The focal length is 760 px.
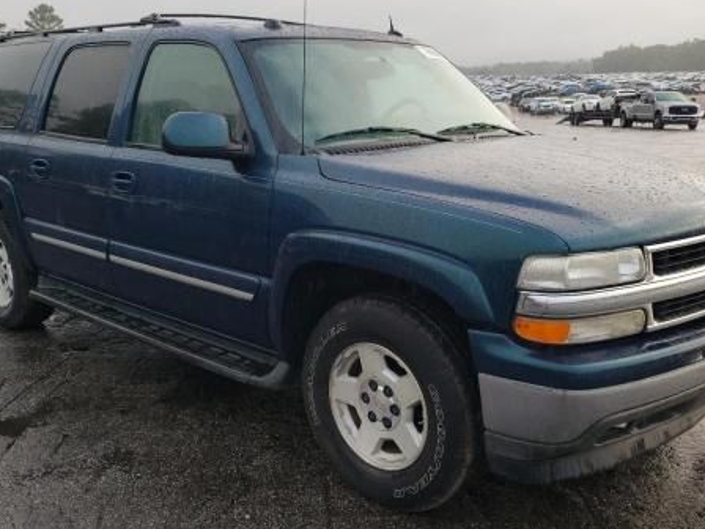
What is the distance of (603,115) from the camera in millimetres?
35700

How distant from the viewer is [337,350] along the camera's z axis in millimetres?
3001

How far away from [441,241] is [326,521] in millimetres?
1199

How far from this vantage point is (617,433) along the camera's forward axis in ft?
8.46

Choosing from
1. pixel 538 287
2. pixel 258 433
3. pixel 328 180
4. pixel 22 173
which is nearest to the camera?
pixel 538 287

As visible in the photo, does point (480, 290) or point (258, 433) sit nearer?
point (480, 290)

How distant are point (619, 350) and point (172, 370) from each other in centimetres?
286

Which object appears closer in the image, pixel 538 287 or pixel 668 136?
pixel 538 287

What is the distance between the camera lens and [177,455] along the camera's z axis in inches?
137

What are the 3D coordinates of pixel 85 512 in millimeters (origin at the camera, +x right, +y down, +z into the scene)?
(-1056, 981, 3018)

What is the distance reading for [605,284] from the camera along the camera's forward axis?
97.0 inches

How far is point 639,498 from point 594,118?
36466 millimetres

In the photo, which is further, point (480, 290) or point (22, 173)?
point (22, 173)

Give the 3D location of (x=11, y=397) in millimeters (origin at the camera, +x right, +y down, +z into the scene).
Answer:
(-1874, 731, 4190)

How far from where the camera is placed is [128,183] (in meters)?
3.83

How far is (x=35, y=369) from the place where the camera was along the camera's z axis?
15.2 feet

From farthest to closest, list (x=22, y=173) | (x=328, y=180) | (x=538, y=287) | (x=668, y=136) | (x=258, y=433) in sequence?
1. (x=668, y=136)
2. (x=22, y=173)
3. (x=258, y=433)
4. (x=328, y=180)
5. (x=538, y=287)

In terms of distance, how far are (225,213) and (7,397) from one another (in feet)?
6.04

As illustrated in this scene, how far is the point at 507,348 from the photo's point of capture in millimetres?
2490

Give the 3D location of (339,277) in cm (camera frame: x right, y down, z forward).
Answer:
(-5, 5, 309)

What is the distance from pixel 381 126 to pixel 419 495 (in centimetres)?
163

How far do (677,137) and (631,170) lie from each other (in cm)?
2504

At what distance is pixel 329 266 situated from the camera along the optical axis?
3.06m
